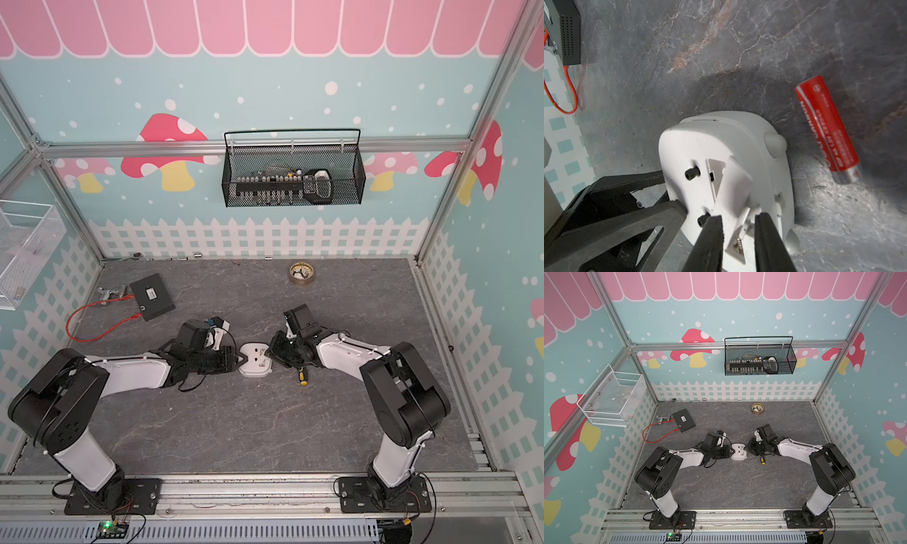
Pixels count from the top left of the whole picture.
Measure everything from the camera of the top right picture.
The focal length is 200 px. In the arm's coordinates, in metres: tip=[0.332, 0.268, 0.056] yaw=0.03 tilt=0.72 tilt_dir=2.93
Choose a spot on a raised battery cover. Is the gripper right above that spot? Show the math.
Raised battery cover: at (732, 188)
Going straight down, the gripper lands at: (754, 216)
Error right in the image ≈ -0.013 m
Error up in the image ≈ 0.012 m
Image right, in the arm's axes = (cos(yaw), sin(yaw)) = (cos(0.03), sin(0.03)) = (1.000, 0.030)
Image up, in the arm's axes = (-sin(yaw), cos(yaw)) = (-0.030, 1.000)
Move = error right × image right + error up × image up = -0.013 × (1.000, 0.030) + 0.012 × (-0.030, 1.000) = (-0.013, 0.012) m
New position = tip + move = (0.332, 0.268) + (-0.013, 0.012) = (0.319, 0.280) m
Length of the move = √((-0.013)² + 0.012²) = 0.018 m
Lined up (within 0.02 m)? 0.018 < 0.02, so yes
